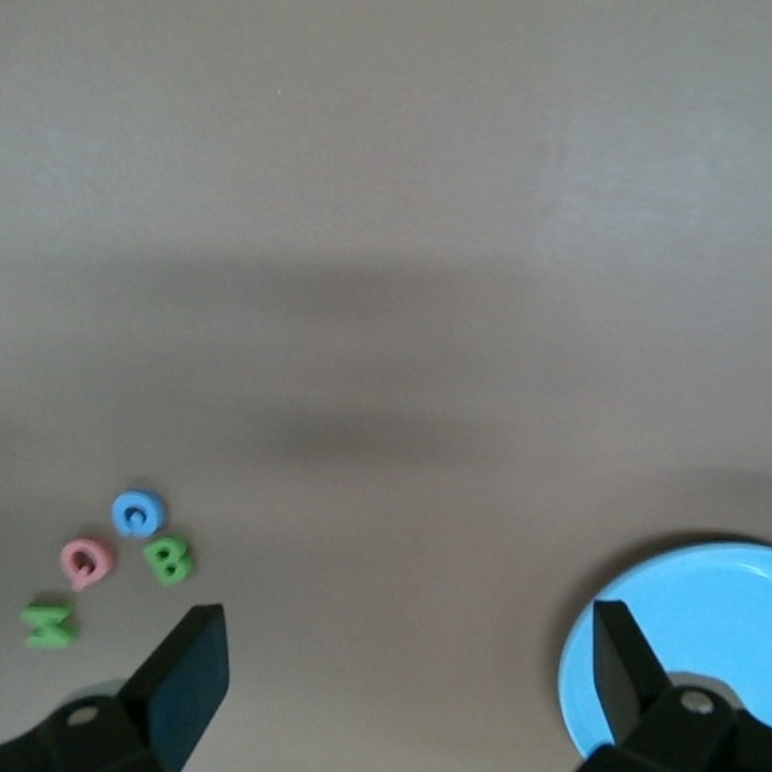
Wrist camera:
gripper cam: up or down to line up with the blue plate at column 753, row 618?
Down.

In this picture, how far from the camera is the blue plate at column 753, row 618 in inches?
15 inches.

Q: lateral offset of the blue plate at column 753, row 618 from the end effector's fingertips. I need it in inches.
8 inches to the right.

